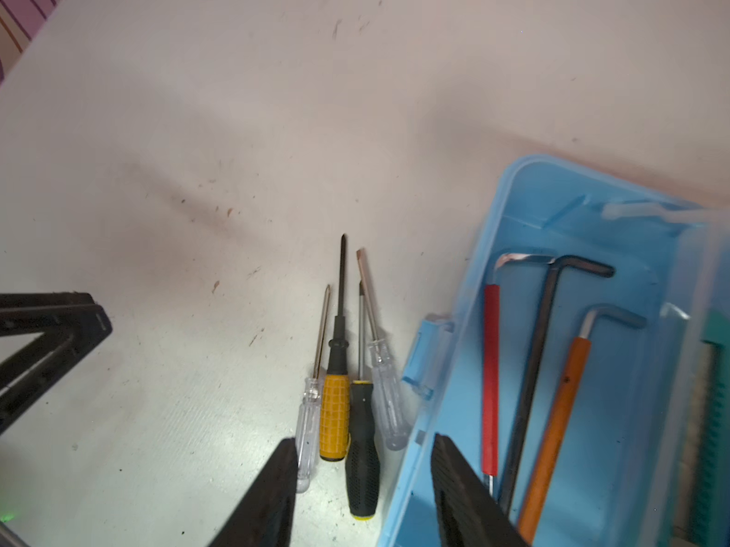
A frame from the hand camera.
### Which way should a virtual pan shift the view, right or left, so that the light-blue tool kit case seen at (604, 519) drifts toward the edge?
Left

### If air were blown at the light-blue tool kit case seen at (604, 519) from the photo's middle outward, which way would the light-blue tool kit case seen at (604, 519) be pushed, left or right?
Right

